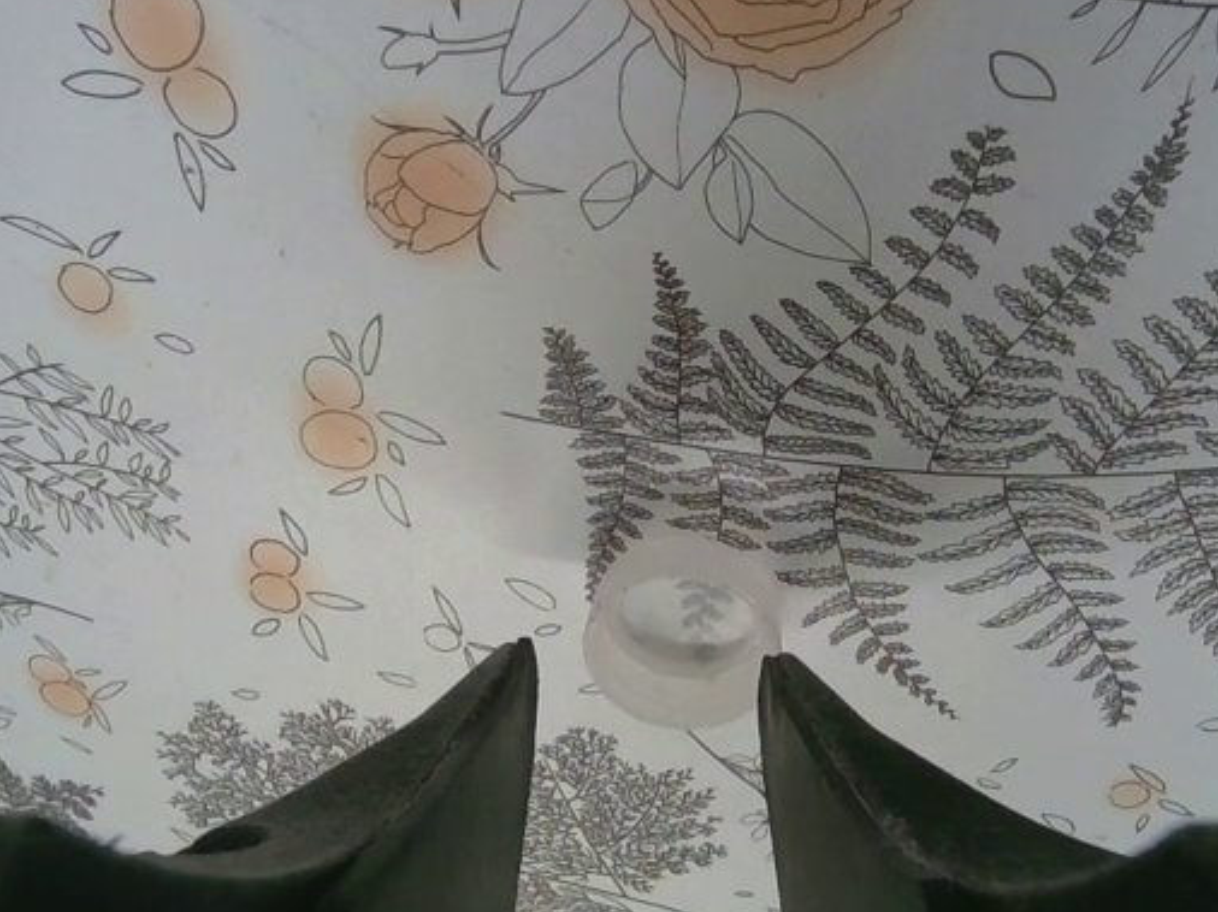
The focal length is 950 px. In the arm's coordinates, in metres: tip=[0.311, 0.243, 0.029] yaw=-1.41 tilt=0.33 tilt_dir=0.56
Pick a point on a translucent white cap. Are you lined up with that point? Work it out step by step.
Translucent white cap: pixel (682, 638)
Going straight down, the gripper lands at: (661, 601)
Gap right in the picture ~ 0.004 m
Gap up in the picture ~ -0.008 m
Picture right, in the arm's axes = (cos(yaw), sin(yaw)) = (cos(-1.41), sin(-1.41)) = (0.160, -0.987)
Picture up, in the arm's axes = (-sin(yaw), cos(yaw)) = (0.987, 0.160)
Move = gap right * picture right + gap up * picture up = 0.004 * (0.160, -0.987) + (-0.008) * (0.987, 0.160) = (-0.007, -0.005) m
Goal = tip + move = (0.311, 0.243) + (-0.007, -0.005) = (0.304, 0.238) m
Distance to move = sqrt((-0.007)**2 + (-0.005)**2) = 0.009 m
Lined up (within 0.02 m)? 0.009 < 0.02, so yes
